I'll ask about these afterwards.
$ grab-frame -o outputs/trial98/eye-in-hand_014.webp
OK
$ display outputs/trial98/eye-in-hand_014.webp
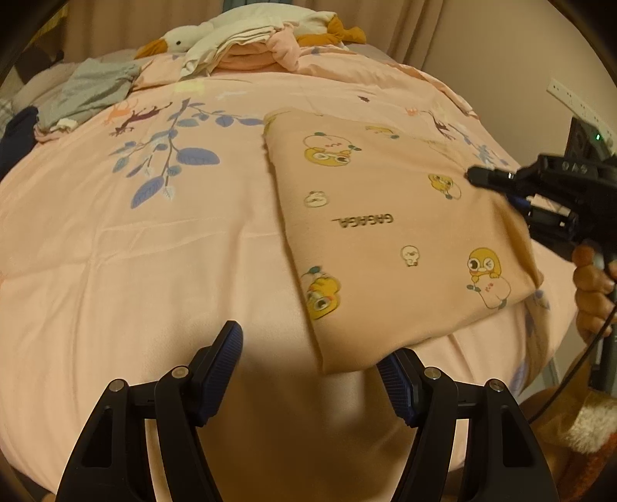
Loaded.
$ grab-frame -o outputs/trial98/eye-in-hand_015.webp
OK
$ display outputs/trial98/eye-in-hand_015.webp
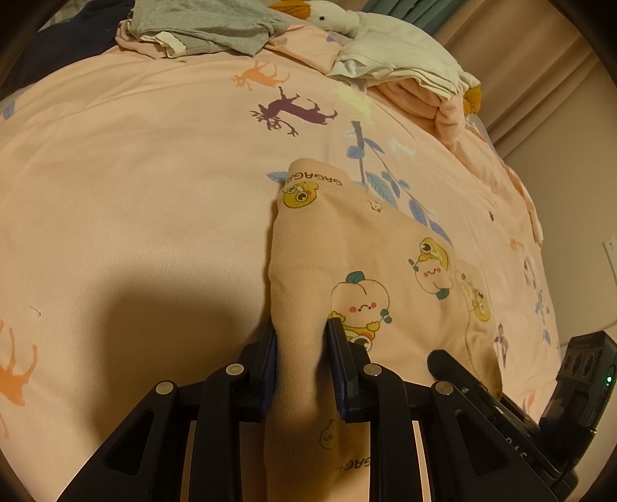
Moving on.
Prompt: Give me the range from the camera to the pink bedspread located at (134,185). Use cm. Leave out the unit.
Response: 11.2

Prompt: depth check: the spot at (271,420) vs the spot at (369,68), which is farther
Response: spot at (369,68)

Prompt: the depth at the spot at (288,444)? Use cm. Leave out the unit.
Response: 7.8

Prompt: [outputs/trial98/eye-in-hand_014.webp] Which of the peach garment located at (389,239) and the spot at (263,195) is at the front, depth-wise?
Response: peach garment located at (389,239)

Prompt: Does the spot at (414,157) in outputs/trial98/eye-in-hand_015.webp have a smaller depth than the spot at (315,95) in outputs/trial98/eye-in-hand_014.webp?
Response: yes

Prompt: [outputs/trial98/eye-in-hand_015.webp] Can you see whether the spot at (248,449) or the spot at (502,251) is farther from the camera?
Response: spot at (502,251)

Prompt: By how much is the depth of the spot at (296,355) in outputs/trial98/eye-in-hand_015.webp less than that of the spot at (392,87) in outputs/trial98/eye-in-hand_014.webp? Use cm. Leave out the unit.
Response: 41.3

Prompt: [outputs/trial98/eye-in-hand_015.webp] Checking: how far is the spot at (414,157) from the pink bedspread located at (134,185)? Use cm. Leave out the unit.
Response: 35.1

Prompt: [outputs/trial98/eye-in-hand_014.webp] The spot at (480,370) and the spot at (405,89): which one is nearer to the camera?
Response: spot at (480,370)

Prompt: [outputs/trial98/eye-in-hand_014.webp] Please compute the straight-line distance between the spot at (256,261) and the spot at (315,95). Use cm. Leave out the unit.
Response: 38.6

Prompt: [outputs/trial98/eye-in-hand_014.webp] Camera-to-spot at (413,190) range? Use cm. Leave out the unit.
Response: 15.5

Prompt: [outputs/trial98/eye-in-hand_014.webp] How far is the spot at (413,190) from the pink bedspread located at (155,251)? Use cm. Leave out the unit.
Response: 18.5

